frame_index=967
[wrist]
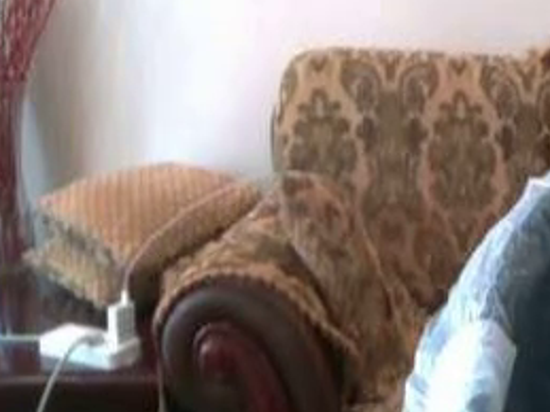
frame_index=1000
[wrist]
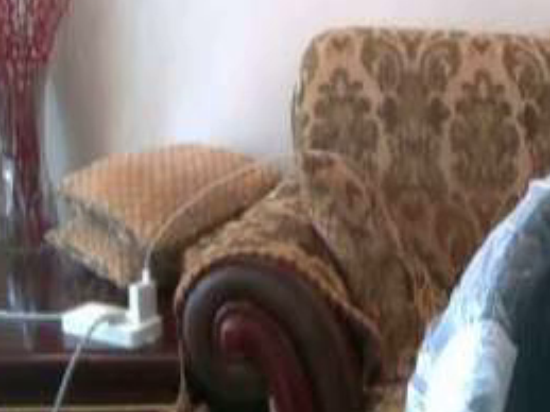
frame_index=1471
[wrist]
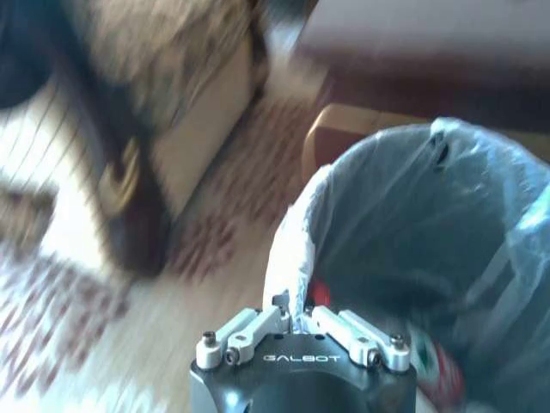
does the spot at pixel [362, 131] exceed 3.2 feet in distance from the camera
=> Nope
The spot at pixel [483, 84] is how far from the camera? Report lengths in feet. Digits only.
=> 1.3
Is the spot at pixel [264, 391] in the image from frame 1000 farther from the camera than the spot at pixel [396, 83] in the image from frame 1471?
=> Yep
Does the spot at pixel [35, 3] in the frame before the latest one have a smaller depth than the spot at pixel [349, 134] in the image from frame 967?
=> Nope
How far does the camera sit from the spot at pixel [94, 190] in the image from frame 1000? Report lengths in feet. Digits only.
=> 6.0
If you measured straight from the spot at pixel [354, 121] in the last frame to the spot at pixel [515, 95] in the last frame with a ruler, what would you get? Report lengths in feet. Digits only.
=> 0.7
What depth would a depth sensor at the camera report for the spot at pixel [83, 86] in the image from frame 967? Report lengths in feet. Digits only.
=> 7.4
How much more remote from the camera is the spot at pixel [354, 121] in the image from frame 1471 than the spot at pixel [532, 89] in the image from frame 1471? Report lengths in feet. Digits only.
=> 0.4
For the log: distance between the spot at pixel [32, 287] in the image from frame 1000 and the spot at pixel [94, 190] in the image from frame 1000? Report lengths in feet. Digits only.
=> 0.8
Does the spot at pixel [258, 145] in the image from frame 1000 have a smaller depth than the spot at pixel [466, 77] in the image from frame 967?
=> Nope
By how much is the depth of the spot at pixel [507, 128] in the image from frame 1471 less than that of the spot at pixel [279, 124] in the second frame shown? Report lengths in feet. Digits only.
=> 5.8
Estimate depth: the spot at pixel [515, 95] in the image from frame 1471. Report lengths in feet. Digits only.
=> 1.2
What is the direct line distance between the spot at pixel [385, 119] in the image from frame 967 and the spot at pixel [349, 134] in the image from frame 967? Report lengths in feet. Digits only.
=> 0.3
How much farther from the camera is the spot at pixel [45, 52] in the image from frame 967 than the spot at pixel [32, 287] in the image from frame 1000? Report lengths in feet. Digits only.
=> 1.4
